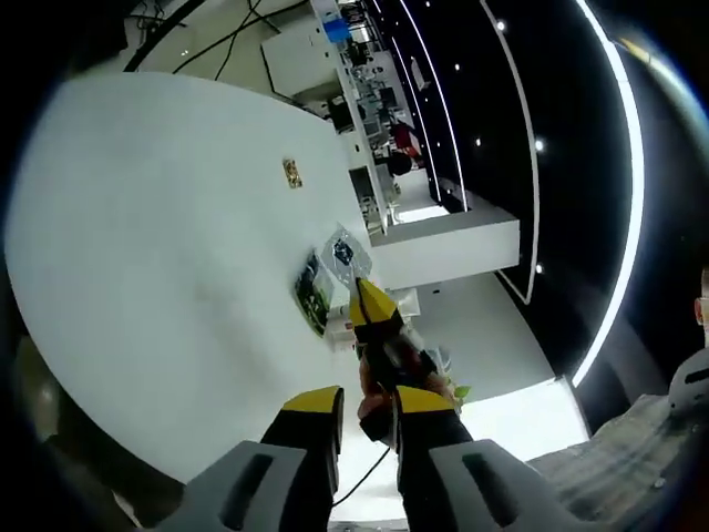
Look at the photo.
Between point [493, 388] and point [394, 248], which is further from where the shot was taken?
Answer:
point [394, 248]
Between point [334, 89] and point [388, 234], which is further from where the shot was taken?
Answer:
point [388, 234]
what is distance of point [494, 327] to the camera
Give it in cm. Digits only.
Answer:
286
